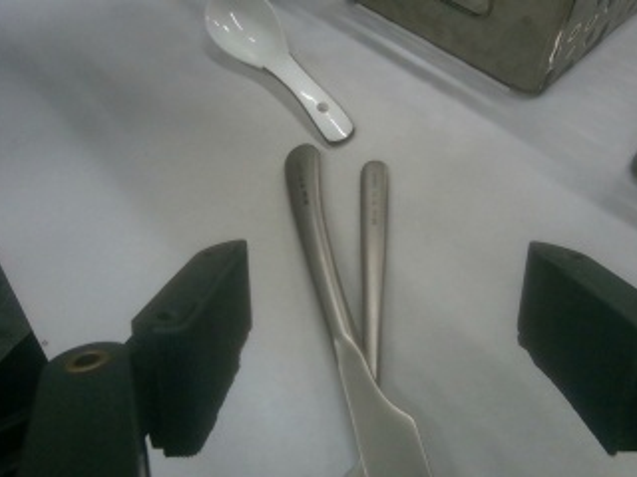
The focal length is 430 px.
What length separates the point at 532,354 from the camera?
9.2cm

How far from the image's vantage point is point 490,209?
19.0 cm

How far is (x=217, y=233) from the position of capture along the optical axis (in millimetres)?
208

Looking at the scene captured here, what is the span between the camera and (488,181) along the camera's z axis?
0.646ft

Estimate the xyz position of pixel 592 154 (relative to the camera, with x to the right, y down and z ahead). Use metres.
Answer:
(0.129, -0.040, 0.195)

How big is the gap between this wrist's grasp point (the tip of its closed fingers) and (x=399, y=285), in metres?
0.07

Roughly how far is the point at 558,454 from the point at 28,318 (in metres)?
0.22

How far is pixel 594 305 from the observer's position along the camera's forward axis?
7.3cm

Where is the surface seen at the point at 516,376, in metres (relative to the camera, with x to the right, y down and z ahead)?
(0.073, 0.051, 0.154)

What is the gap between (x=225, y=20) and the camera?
0.885 feet

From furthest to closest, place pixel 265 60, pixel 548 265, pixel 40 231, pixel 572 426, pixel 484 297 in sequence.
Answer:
pixel 265 60 > pixel 40 231 > pixel 484 297 > pixel 572 426 > pixel 548 265

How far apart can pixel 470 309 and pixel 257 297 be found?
0.09 meters

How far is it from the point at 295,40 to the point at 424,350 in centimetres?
20.6

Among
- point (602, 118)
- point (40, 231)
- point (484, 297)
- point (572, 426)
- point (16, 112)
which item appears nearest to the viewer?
point (572, 426)

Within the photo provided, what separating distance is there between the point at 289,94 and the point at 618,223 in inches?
7.00

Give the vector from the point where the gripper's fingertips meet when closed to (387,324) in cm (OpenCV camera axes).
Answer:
(1.2, 2.8, 6.1)

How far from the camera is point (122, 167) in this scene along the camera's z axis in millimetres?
240

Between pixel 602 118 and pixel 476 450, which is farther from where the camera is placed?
pixel 602 118

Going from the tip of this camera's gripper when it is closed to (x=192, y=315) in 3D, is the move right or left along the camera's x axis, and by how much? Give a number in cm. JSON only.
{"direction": "left", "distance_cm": 3.6}

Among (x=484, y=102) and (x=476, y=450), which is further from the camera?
(x=484, y=102)

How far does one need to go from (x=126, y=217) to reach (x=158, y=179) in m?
0.03

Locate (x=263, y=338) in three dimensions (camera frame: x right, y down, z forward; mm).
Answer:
(-22, 41, 179)

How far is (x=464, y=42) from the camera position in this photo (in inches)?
8.81

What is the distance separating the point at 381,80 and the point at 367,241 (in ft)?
0.34

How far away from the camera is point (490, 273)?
175 millimetres

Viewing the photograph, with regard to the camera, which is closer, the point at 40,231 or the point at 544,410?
the point at 544,410

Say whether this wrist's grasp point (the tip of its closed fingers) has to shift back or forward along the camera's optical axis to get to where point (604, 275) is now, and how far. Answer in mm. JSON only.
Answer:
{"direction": "back", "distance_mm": 33}
